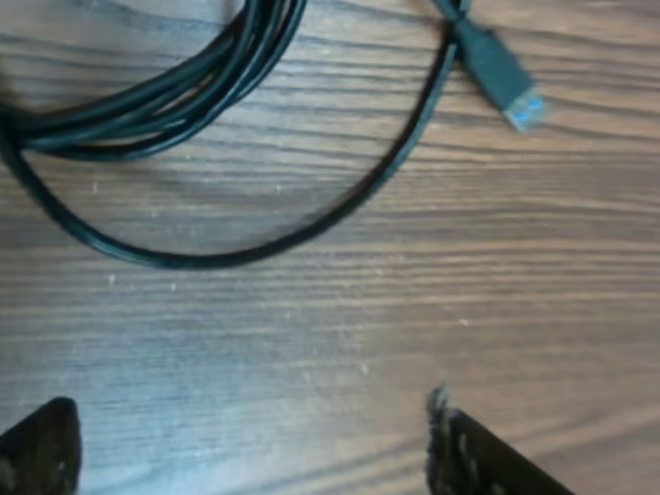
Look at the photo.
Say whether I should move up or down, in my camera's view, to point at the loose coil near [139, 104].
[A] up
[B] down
A
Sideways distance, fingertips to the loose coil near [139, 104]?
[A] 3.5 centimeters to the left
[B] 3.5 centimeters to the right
A
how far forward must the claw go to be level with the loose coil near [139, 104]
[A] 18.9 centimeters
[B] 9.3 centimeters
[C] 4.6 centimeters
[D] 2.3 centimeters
B
